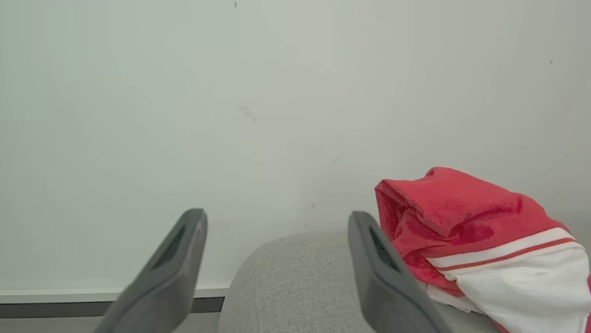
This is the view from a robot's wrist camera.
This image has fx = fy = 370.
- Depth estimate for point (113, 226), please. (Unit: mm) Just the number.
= 650
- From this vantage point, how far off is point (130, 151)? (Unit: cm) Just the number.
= 60.7
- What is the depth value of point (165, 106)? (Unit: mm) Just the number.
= 589
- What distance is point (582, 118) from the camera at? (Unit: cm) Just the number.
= 69.9
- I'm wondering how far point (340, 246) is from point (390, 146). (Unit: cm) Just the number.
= 31.9
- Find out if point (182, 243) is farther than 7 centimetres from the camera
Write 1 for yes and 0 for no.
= 1
